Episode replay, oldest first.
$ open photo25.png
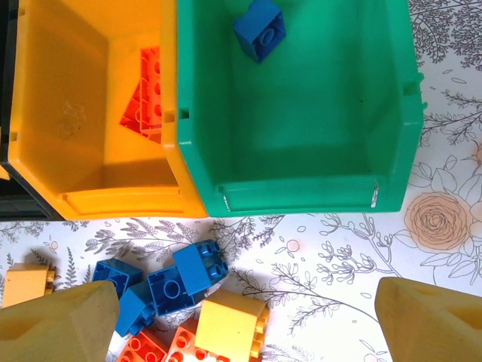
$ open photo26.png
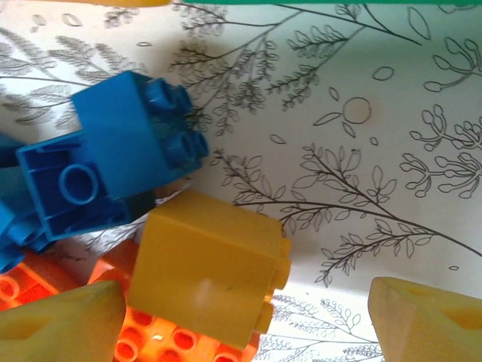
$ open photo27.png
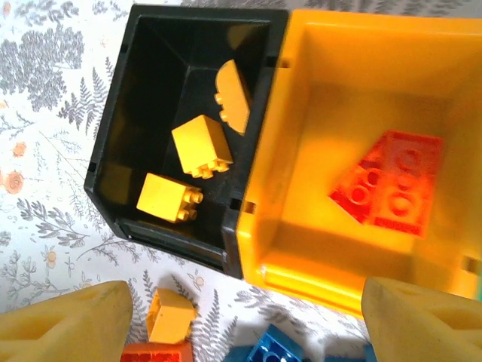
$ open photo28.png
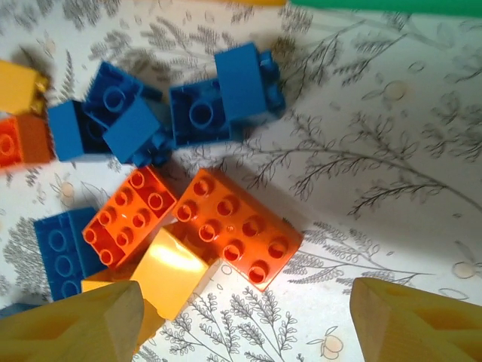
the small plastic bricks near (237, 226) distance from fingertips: 5.4 cm.
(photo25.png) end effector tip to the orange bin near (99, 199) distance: 16.0 cm.
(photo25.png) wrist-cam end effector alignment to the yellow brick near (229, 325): Left by 0.9 cm / down by 9.4 cm.
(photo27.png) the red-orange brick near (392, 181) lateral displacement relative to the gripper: Right by 9.6 cm.
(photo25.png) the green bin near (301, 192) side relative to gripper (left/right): Right.
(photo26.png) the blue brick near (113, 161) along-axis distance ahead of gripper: 0.6 cm.
